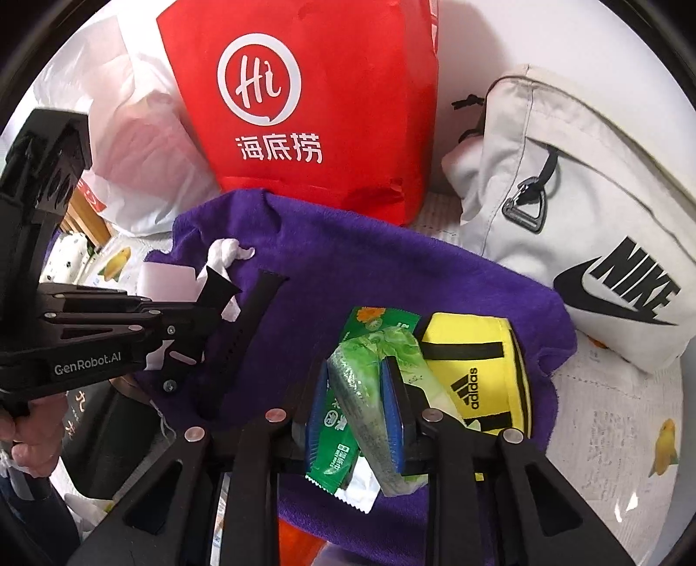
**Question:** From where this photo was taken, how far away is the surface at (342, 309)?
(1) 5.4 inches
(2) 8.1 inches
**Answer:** 2

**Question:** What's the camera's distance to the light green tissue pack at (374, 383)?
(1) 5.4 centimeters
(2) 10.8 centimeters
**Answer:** 2

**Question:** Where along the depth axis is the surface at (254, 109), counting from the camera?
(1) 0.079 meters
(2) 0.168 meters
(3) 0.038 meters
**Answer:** 2

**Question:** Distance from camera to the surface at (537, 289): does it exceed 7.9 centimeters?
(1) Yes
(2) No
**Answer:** 1

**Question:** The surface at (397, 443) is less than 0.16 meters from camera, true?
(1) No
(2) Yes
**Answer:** 2

